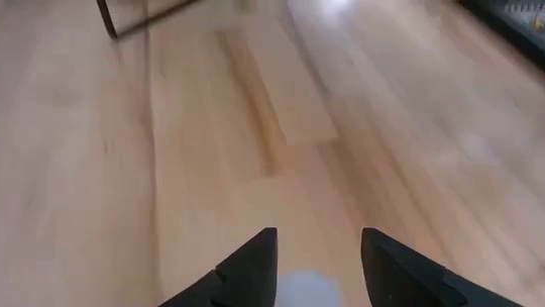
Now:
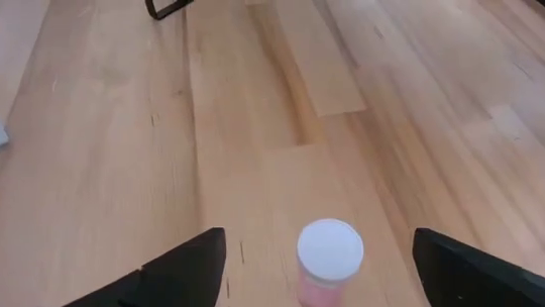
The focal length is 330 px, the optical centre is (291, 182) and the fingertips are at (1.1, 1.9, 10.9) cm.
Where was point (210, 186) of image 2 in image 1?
[169, 222]
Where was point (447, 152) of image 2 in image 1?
[422, 183]
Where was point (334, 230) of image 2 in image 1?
[310, 282]
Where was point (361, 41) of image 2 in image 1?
[333, 69]
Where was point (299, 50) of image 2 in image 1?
[269, 77]
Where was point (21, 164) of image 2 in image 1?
out of view
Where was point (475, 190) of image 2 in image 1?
[454, 224]
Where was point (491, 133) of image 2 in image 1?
[463, 162]
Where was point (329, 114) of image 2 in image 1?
[300, 143]
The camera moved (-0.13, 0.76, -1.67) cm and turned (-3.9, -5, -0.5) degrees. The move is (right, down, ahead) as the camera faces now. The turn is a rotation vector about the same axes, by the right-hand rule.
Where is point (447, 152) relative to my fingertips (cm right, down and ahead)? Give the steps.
Same point in image 1: (422, 183)
Lens distortion: small
With the camera's turn undone = (422, 183) rotated by (3.9, 5, 0.5) degrees = (457, 161)
Disparity in x = 457 - 447 = 10 px
Pixels from centre = 457 - 291 = 166 px
Depth = (focal length · move right - pixels from centre · move ahead) / disparity = (330 · (-0.13) - 166 · (-1.67)) / 10 = (-42.9 - (-277.22)) / 10 = 234.32 / 10 = 23.4 cm
Right of the camera = (x - centre x) · depth / focal length = (447 - 291) · 23.4 / 330 = 11.1 cm
Down from the camera = (y - centre y) · depth / focal length = (152 - 182) · 23.4 / 330 = -2.1 cm
Offset = (right, down, depth) - fingertips = (11.1, -2.1, 23.4) - (1.1, 1.9, 10.9) = (10.0, -4.0, 12.5) cm
Between the fingers? no
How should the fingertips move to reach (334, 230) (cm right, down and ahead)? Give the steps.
Same point in image 1: (310, 282)
Lens distortion: small
With the camera's turn undone = (310, 282) rotated by (3.9, 5, 0.5) degrees = (338, 259)
Disparity in y = 259 - 230 = 29 px
Pixels from centre = 259 - 182 = 77 px
Depth = (focal length · move down - pixels from centre · move ahead) / disparity = (330 · 0.76 - 77 · (-1.67)) / 29 = (250.8 - (-128.59)) / 29 = 379.39 / 29 = 13.1 cm
Right of the camera = (x - centre x) · depth / focal length = (334 - 291) · 13.1 / 330 = 1.7 cm
Down from the camera = (y - centre y) · depth / focal length = (230 - 182) · 13.1 / 330 = 1.9 cm
Offset = (right, down, depth) - fingertips = (1.7, 1.9, 13.1) - (1.1, 1.9, 10.9) = (0.6, 0.0, 2.2) cm
Between the fingers? no
